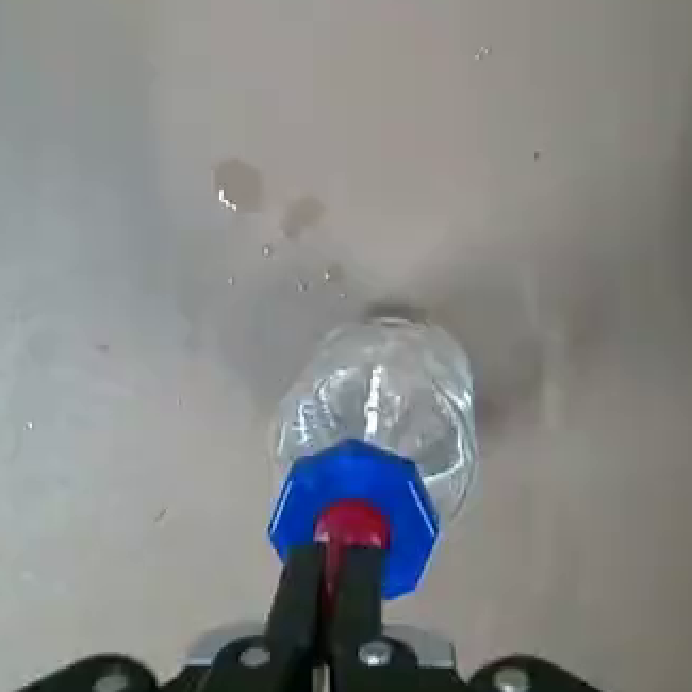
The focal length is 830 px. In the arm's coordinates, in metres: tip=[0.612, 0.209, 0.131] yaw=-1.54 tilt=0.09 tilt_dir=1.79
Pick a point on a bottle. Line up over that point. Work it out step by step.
Bottle: at (386, 401)
Where the gripper would land: (393, 410)
Error right in the picture ≈ 0.004 m
Error up in the picture ≈ 0.019 m
Picture right, in the arm's axes = (cos(yaw), sin(yaw)) = (cos(-1.54), sin(-1.54)) = (0.031, -1.000)
Picture up, in the arm's axes = (-sin(yaw), cos(yaw)) = (1.000, 0.031)
Move = error right × picture right + error up × picture up = 0.004 × (0.031, -1.000) + 0.019 × (1.000, 0.031) = (0.019, -0.003) m
Goal = tip + move = (0.612, 0.209) + (0.019, -0.003) = (0.631, 0.206) m
Length of the move = √(0.019² + (-0.003)²) = 0.019 m
Lined up before the move (within 0.02 m)? 0.019 < 0.02, so yes
